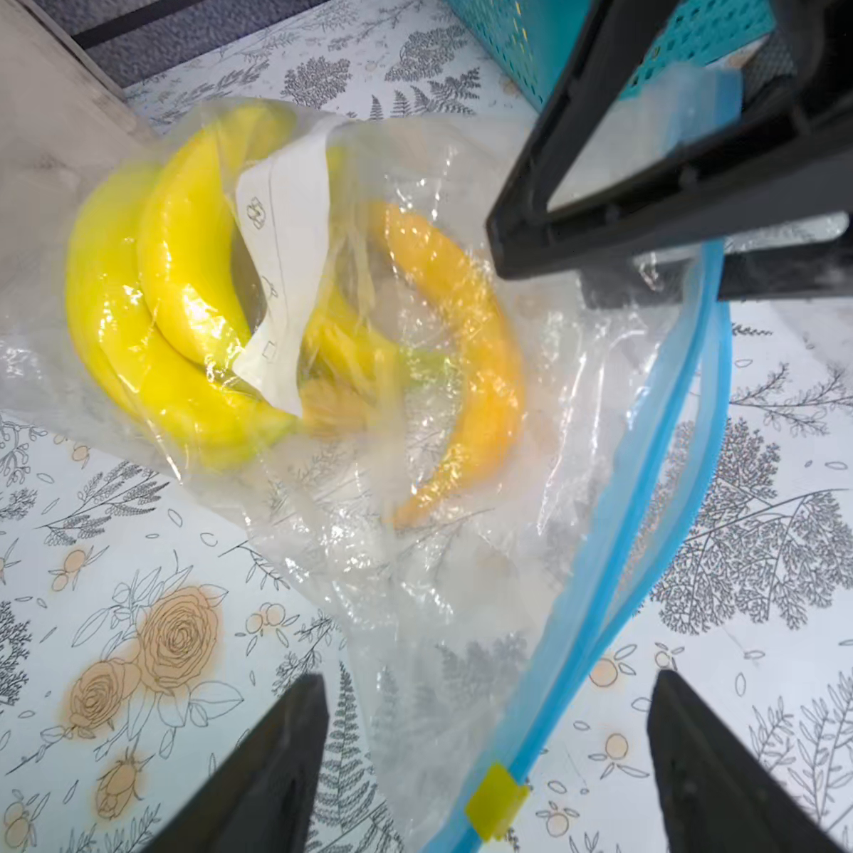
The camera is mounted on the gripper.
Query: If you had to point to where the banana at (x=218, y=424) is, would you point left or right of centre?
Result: Left
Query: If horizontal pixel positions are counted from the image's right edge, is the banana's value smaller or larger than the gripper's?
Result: Larger
